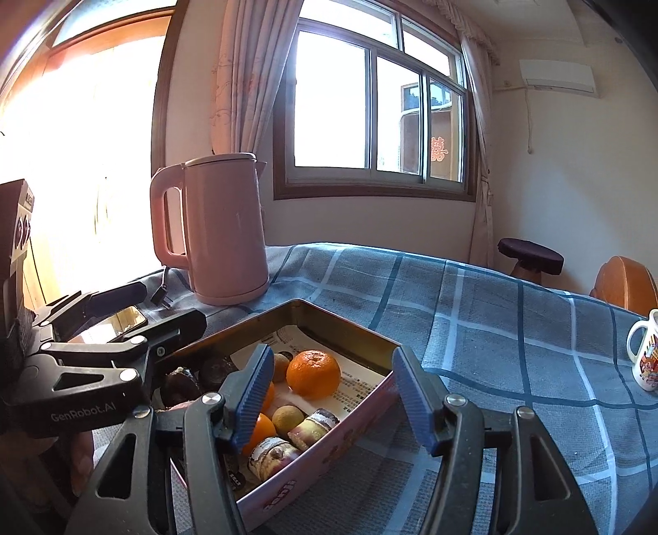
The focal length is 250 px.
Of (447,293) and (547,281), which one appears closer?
(447,293)

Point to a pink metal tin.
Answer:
(341, 415)

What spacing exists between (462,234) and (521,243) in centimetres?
55.3

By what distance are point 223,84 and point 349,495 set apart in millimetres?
1158

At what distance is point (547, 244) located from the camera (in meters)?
1.651

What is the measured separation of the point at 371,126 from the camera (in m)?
1.264

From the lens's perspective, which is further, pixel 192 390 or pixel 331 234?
pixel 331 234

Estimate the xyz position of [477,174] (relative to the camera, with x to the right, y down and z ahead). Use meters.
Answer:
(1.314, -0.985, 1.859)

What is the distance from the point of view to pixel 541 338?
25.3 cm

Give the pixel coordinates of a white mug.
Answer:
(645,354)

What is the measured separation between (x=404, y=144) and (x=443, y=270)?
1504mm

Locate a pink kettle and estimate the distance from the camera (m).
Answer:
(214, 226), 0.336 m

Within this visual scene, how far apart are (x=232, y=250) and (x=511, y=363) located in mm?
409

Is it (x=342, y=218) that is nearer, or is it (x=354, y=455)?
(x=354, y=455)

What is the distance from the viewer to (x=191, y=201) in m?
0.317

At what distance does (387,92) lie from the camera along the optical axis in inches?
49.71

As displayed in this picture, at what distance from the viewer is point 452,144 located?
5.788 feet

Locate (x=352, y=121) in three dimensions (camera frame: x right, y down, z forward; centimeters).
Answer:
(11.5, -93.1, 123.1)

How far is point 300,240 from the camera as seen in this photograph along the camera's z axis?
1.229 meters

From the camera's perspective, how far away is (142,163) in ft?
2.419
